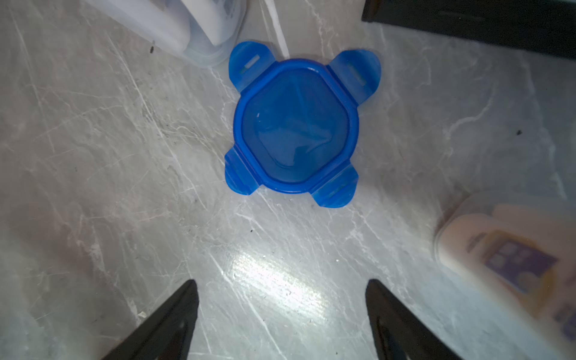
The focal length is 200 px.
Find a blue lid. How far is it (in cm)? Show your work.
Pixel: (301, 98)
Endpoints: (234, 120), (357, 129)
Size in pixels = sqrt((357 - 234)^2 + (129 - 120)^2) = 123 px
Physical size: about 8.5 cm
Distance = focal length * physical size / size in pixels = 200 * 8.5 / 123 = 13.8 cm
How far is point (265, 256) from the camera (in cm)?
16.2
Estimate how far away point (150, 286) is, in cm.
18.1
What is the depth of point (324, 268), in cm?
15.7
